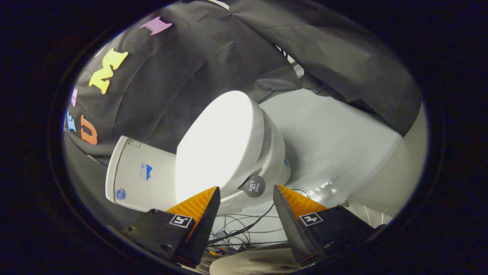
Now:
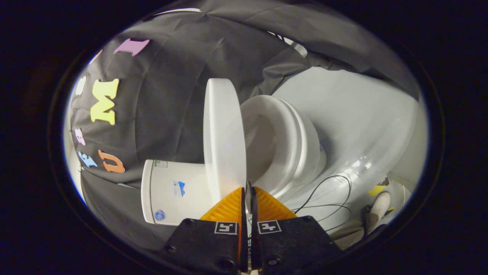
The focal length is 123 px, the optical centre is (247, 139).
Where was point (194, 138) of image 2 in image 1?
[170, 128]
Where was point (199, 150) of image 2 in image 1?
[174, 142]
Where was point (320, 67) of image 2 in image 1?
[309, 90]
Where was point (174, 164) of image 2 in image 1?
[146, 147]
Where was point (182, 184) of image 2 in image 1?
[149, 168]
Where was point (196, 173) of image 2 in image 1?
[165, 162]
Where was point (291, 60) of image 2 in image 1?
[285, 77]
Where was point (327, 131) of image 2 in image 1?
[298, 151]
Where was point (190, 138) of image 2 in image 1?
[167, 128]
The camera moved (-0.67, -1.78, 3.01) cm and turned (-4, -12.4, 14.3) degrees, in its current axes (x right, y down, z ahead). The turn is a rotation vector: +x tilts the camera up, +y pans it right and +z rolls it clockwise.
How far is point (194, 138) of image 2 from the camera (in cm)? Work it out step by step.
In image 1: (170, 128)
Lens distortion: too large to triangulate
Depth by eye: about 100.6 cm
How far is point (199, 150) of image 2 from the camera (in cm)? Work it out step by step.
In image 1: (174, 142)
Lens distortion: too large to triangulate
Depth by eye: about 111.8 cm
